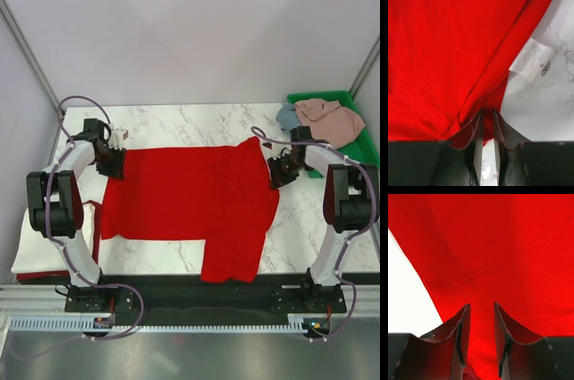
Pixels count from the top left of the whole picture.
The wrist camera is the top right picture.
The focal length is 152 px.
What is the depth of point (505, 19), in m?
0.112
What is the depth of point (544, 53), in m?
0.119
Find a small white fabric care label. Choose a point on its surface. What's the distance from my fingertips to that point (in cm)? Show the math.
Where the fingertips would meet: at (488, 114), depth ≈ 14.9 cm
Small white fabric care label: at (531, 57), depth ≈ 12.2 cm
Ahead = object depth - fingertip depth = 12.2 - 14.9 = -2.7 cm
Right of the fingertips ≈ 3.5 cm
Down from the fingertips ≈ -5.0 cm
Distance = √(ahead² + right² + down²) = √((-2.7)² + 3.5² + (-5.0)²) = 6.7 cm
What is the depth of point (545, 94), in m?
0.133
